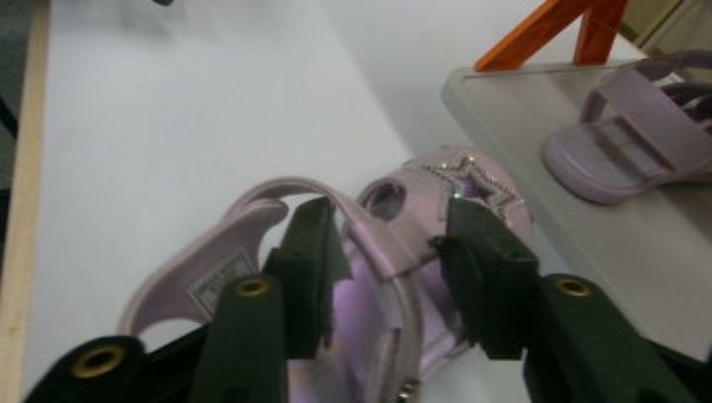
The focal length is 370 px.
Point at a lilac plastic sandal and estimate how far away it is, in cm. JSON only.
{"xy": [627, 153], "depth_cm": 21.1}
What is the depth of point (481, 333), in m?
0.076
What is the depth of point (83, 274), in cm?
13.4
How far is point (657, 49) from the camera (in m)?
1.365
